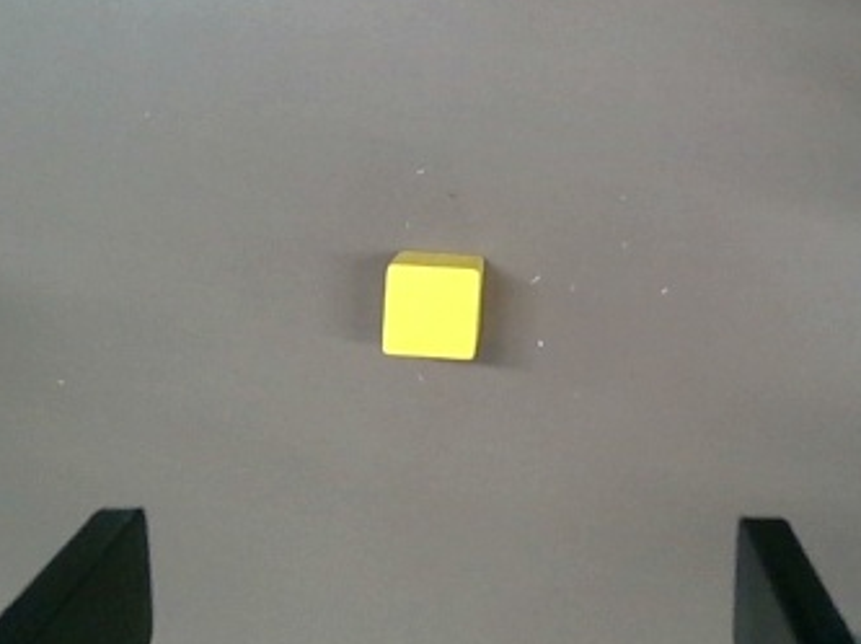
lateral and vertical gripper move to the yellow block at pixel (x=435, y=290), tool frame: Left: 3.0 centimeters; down: 4.3 centimeters.
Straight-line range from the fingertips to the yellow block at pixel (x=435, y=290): 36.8 centimeters.
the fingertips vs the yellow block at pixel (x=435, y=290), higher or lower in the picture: Lower.
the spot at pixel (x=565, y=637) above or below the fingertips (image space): Below.
